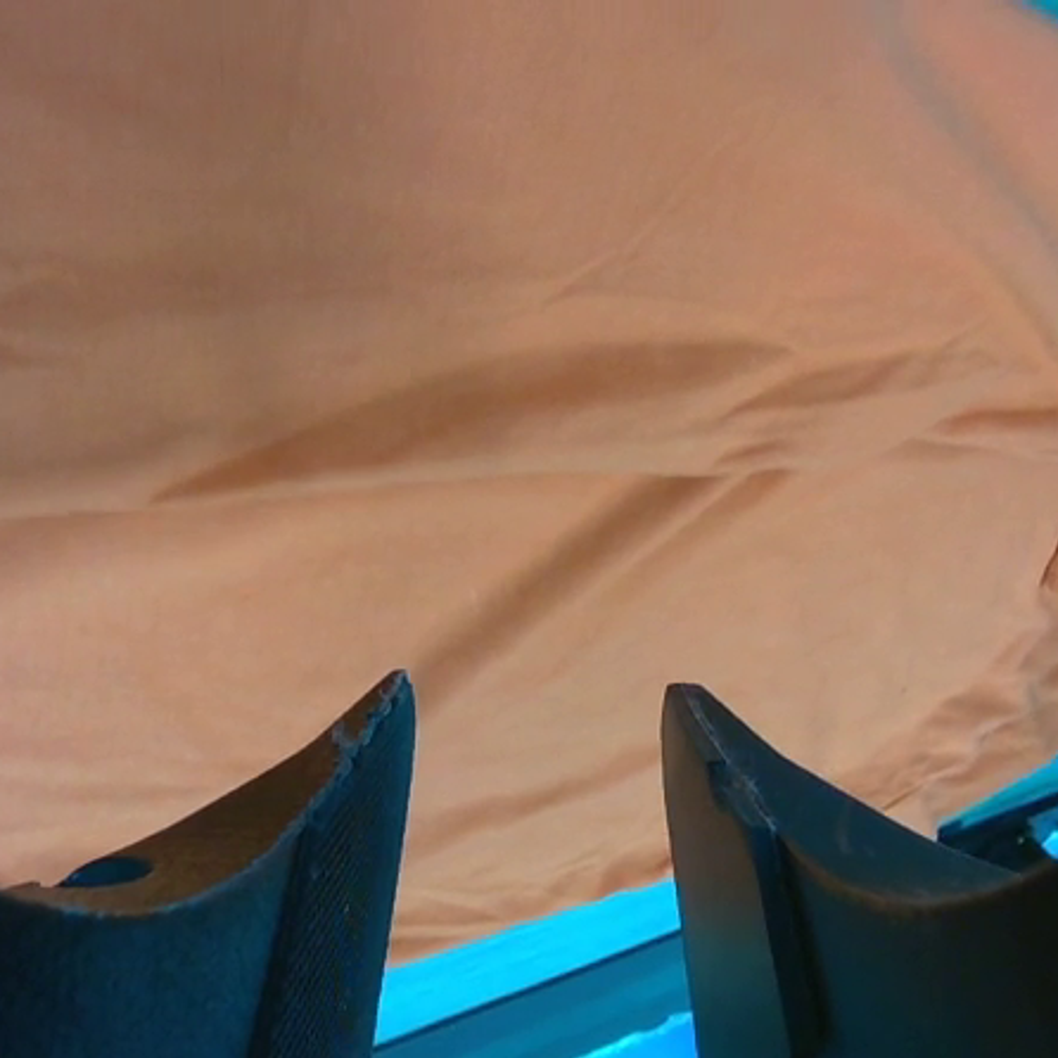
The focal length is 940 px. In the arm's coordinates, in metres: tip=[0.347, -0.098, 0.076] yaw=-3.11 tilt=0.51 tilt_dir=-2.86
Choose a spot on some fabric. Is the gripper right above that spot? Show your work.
Fabric: at (838, 366)
Where the gripper would land: (397, 474)
Gap right in the image ≈ 0.117 m
Gap up in the image ≈ -0.007 m, after correcting for the viewing angle (in raw pixels, the point is above the landing spot)
Image right, in the arm's axes = (cos(yaw), sin(yaw)) = (cos(-3.11), sin(-3.11)) = (-1.000, -0.032)
Image up, in the arm's axes = (-sin(yaw), cos(yaw)) = (0.032, -1.000)
Move = gap right · image right + gap up · image up = 0.117 · (-1.000, -0.032) + (-0.007) · (0.032, -1.000) = (-0.117, 0.003) m
New position = tip + move = (0.347, -0.098) + (-0.117, 0.003) = (0.230, -0.095) m
Distance to move = √((-0.117)² + 0.003²) = 0.117 m
Lined up (within 0.02 m)? 0.117 ≥ 0.02, so no
